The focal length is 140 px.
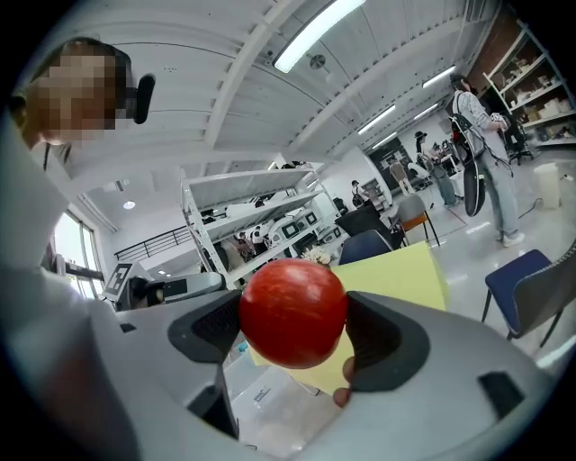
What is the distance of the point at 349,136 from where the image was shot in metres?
3.686

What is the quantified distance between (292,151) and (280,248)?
2675 millimetres

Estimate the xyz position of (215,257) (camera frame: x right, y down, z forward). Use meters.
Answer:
(-0.537, 0.217, 0.874)

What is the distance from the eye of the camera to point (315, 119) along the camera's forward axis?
7.716 ft

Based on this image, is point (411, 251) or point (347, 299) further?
point (411, 251)

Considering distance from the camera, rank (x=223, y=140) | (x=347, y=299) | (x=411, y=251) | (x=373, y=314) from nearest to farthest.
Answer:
(x=373, y=314) < (x=347, y=299) < (x=411, y=251) < (x=223, y=140)

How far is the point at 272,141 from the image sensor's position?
2567 millimetres

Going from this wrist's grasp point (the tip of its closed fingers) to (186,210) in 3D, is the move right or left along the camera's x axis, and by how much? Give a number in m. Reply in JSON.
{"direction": "left", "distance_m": 1.165}

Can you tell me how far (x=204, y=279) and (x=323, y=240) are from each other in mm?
2124

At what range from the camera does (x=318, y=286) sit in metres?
0.069

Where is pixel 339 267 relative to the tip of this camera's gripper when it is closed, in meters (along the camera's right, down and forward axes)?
(0.298, 0.193, 0.673)

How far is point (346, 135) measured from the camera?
366.2 cm

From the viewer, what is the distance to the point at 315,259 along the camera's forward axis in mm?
707

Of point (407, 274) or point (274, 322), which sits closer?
point (274, 322)

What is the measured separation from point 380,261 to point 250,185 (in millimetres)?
1571

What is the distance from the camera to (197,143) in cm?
154.2

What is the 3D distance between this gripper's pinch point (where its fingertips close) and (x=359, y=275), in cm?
60.2

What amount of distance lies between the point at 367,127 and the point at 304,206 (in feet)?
9.003

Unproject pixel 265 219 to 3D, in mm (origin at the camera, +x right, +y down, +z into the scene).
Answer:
(-375, -113, 1889)

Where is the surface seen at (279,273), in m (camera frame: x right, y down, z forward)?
(-0.007, 0.026, 0.075)

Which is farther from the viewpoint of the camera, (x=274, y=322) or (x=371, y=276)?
(x=371, y=276)

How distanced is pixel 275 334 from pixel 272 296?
2.1 centimetres

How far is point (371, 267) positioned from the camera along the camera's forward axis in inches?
22.97

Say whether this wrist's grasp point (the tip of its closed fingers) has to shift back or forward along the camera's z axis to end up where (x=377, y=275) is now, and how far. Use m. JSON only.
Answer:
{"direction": "forward", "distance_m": 0.391}

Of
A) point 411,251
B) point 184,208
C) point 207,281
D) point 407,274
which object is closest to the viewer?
point 207,281

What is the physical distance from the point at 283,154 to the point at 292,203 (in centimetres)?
161.6

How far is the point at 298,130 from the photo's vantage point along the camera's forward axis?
2.568 meters
